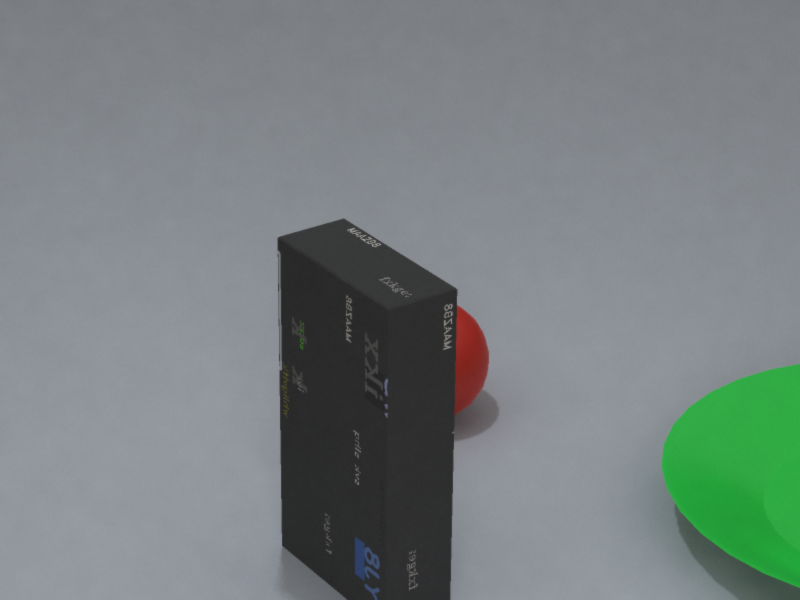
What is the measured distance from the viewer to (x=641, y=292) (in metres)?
1.451

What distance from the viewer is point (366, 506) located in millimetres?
1113

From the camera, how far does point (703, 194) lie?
62.24 inches

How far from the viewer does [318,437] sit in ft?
3.720

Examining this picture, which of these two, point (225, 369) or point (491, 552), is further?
point (225, 369)

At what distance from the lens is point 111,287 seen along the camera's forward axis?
145.0 centimetres

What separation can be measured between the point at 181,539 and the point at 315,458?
3.93 inches

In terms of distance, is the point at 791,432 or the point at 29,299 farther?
the point at 29,299

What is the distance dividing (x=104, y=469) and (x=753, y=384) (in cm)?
35.0

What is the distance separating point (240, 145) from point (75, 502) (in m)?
0.470

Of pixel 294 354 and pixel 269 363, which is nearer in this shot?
pixel 294 354

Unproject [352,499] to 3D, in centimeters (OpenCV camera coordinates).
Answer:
(-2.2, 9.3, 112.2)

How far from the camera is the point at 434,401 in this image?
109.0cm

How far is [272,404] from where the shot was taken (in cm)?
132.3

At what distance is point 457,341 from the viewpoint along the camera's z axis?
1.275m

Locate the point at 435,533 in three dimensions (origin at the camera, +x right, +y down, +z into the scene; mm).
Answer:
(17, 109, 1123)

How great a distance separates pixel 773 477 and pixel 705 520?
84 mm
